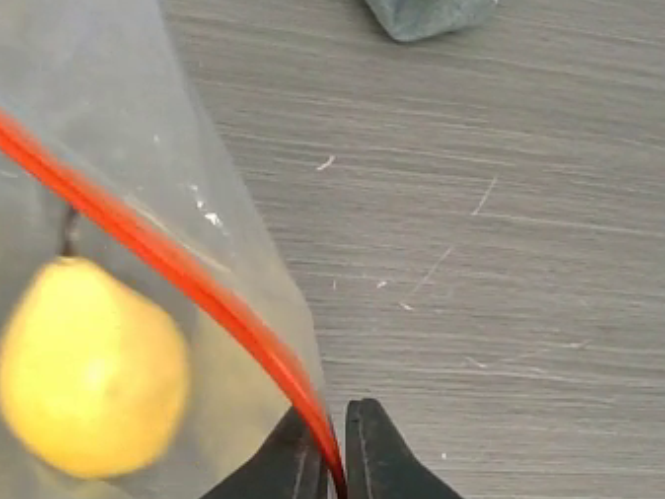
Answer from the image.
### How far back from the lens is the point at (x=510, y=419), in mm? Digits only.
408

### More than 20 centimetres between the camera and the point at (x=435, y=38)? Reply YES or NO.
YES.

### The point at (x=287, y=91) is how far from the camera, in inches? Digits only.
17.1

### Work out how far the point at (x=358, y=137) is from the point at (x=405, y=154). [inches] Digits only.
1.1

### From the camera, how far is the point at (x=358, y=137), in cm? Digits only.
43.6

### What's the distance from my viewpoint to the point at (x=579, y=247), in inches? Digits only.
17.5

